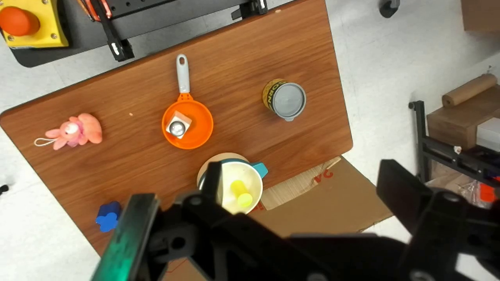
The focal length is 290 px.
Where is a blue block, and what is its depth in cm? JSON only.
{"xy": [108, 216], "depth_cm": 51.0}
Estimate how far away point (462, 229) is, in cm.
9.0
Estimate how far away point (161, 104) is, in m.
0.502
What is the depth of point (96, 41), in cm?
48.1
